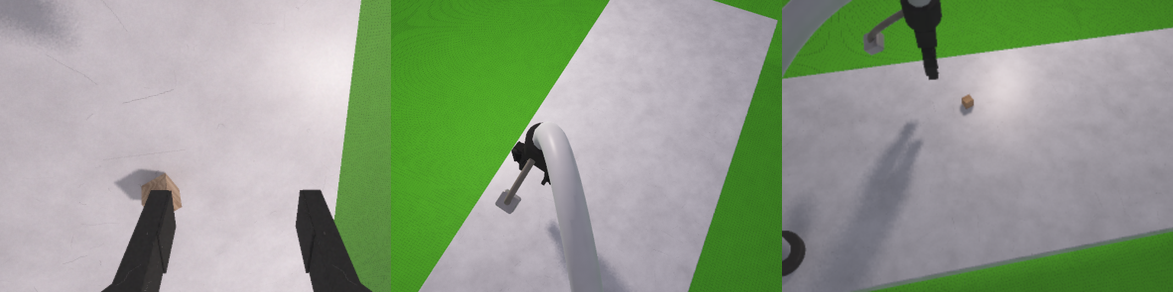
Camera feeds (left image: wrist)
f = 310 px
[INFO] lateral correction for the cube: left 0.06 metres
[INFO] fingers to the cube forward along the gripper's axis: 0.09 metres
